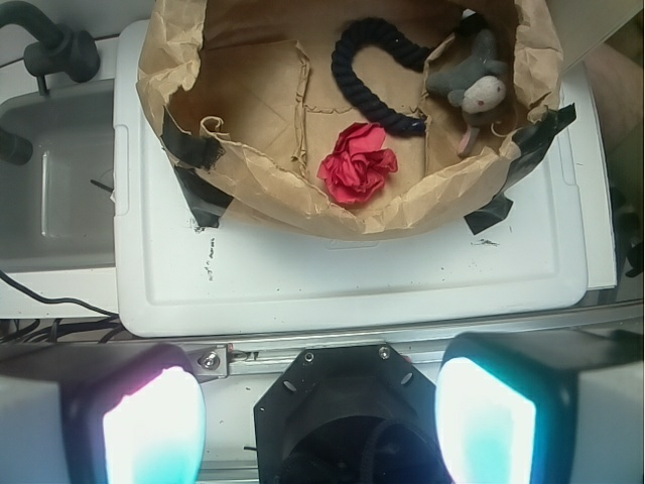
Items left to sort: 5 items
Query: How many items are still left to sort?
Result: 5 items
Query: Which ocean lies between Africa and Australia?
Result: The Indian Ocean lies between Africa and Australia.
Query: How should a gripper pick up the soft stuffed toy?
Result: Grip it gently around its body and lift it slowly so that it doesn't snag on the bag.
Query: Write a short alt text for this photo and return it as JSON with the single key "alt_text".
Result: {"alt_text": "An open paper bag holding a few small items, seen from above beside a sink"}
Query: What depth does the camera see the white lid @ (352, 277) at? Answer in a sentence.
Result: Its depth is about 27.3 cm.
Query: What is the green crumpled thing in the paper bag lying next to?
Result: It's red, not green; it's near a dark rope
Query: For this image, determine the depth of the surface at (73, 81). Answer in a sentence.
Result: I'd say 30.6 cm.
